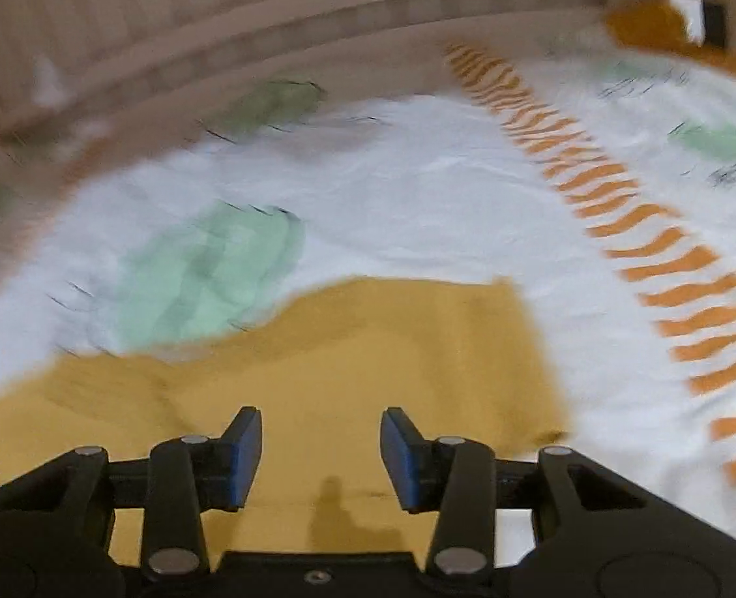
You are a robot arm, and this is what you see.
(1) If I'm looking through this camera, how far away is the sweater at (381, 349)? Write "not visible" for anything that's not in the picture.
Solution: About 30.5 cm
